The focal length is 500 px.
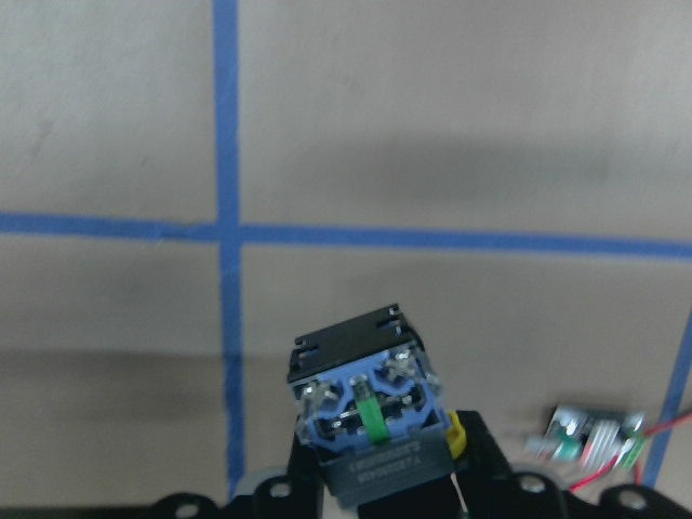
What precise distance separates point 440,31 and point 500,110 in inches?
1.67

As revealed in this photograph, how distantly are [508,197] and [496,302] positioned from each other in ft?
0.173

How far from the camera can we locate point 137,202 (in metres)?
0.220

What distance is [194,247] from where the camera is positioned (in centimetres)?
22.8

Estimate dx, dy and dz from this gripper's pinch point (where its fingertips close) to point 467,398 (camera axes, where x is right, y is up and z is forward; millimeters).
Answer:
(50, -15, 106)

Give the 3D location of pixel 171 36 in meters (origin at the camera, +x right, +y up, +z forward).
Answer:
(-0.071, 0.090, 0.200)

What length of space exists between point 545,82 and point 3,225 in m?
0.244

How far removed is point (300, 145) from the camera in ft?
0.714

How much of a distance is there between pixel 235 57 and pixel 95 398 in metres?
0.176

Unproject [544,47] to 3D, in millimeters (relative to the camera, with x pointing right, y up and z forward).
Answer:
(83, 91, 212)

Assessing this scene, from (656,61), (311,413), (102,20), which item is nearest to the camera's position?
(311,413)

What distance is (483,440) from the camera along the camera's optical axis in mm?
135

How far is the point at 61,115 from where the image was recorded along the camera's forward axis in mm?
206

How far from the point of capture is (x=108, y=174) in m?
0.215

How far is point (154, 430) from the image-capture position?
0.841ft

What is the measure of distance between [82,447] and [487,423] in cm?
21.2

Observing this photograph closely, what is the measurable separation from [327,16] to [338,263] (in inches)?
4.15

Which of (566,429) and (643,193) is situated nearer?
(643,193)

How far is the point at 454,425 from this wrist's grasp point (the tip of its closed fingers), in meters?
0.033

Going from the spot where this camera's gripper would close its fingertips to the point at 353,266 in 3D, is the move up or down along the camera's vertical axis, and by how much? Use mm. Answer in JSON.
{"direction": "up", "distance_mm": 55}

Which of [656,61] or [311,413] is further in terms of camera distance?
[656,61]

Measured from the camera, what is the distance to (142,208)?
0.221 metres

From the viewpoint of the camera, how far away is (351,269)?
238mm

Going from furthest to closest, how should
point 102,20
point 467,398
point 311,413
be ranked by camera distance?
1. point 467,398
2. point 102,20
3. point 311,413

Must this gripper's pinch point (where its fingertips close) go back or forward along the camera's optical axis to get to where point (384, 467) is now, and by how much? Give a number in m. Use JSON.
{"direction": "back", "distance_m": 0.037}

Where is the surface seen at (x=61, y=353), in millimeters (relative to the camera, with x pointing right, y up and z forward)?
(-138, -44, 239)

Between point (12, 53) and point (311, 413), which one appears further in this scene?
point (12, 53)
